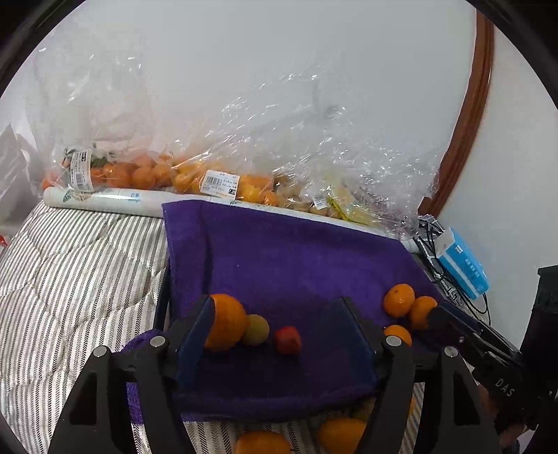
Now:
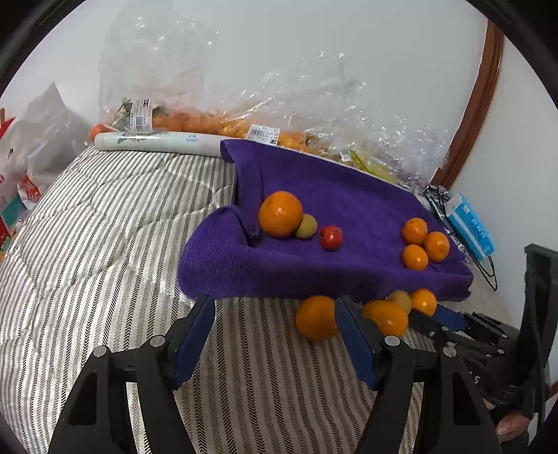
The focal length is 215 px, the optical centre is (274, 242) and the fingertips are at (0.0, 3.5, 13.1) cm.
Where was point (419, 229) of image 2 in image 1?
[404, 299]
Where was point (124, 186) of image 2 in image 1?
[64, 264]
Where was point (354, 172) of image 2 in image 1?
[329, 227]
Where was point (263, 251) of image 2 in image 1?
[195, 397]
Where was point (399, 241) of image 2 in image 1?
[381, 314]
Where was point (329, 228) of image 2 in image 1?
[285, 333]
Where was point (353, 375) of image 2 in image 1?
out of view
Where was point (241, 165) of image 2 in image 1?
[178, 245]
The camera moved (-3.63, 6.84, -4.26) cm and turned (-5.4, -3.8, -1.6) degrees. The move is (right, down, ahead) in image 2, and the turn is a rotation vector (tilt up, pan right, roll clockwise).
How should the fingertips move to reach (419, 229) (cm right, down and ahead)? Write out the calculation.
Same point in image 1: (404, 299)
Lens distortion: too large to triangulate
Estimated depth ≈ 24.2 cm
Right of the camera ≈ 19.6 cm
Down from the camera ≈ -1.7 cm
From the fingertips = (right, down, depth) − fingertips = (19.6, -1.7, 24.2) − (0.0, 3.5, 13.1) = (19.6, -5.2, 11.1) cm
Between the fingers? no
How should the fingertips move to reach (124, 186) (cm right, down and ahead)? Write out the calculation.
Same point in image 1: (64, 264)
Lens distortion: too large to triangulate
Estimated depth ≈ 20.0 cm
Right of the camera ≈ -17.5 cm
Down from the camera ≈ -6.5 cm
From the fingertips = (right, down, depth) − fingertips = (-17.5, -6.5, 20.0) − (0.0, 3.5, 13.1) = (-17.5, -10.0, 6.9) cm
Between the fingers? no
